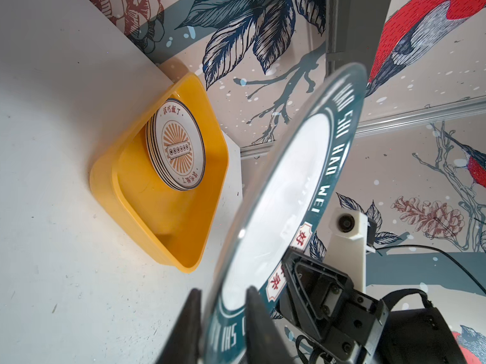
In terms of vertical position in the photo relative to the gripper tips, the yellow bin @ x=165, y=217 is further up.
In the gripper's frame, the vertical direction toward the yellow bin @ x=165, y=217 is down.
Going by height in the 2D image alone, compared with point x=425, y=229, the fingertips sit lower.
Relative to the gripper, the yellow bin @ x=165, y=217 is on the left.
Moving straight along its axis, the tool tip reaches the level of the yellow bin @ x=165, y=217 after 29.2cm.
